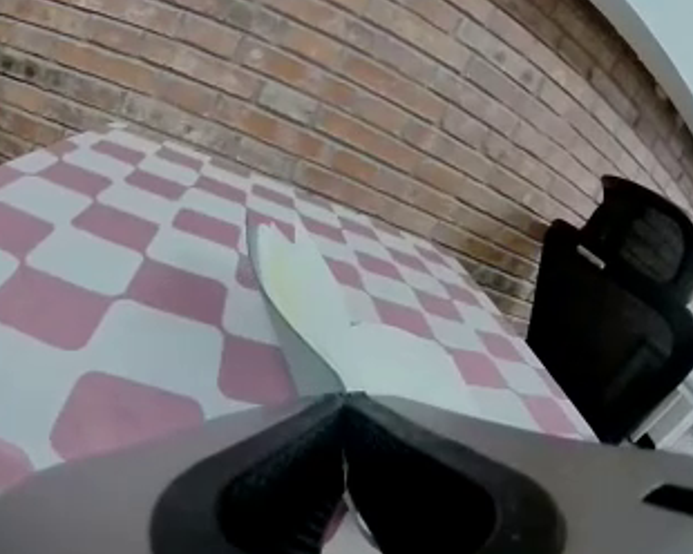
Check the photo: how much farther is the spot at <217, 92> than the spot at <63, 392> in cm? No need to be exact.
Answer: Estimated 38 cm.
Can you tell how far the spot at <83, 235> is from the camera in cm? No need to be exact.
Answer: Somewhere near 27 cm.
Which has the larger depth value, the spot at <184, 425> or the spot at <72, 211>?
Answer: Probably the spot at <72, 211>.
